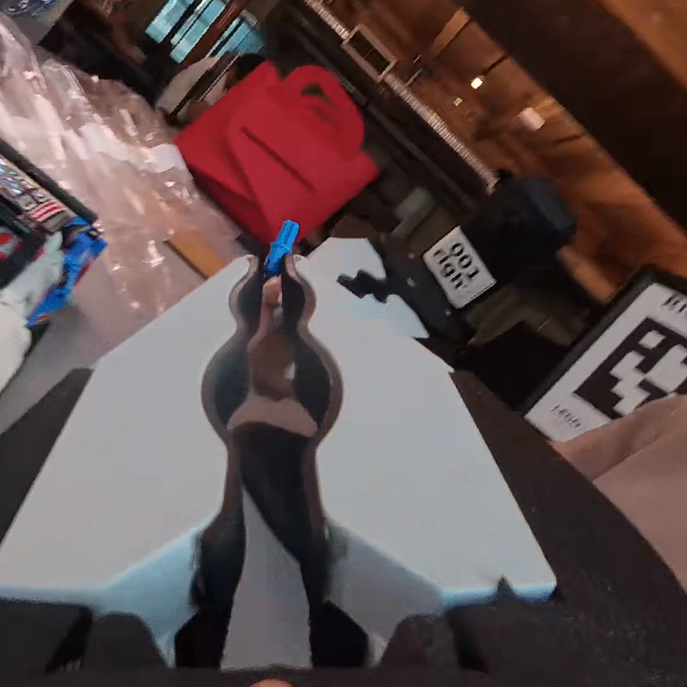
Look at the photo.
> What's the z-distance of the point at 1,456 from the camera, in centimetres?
7.6 cm
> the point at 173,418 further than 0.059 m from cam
Yes
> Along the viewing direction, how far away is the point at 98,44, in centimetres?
135.2 cm
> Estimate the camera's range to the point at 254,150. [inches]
40.6 in
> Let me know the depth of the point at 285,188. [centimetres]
105.9 cm
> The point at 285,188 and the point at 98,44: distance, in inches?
28.9 in
